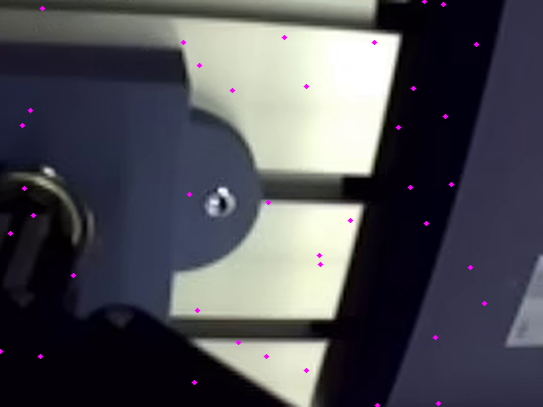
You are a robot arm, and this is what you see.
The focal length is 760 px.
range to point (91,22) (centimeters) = 17.6
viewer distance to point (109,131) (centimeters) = 16.4
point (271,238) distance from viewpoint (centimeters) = 21.5
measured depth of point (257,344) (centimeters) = 23.4
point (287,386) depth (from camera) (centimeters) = 24.5
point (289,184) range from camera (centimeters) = 21.3
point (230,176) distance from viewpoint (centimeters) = 19.0
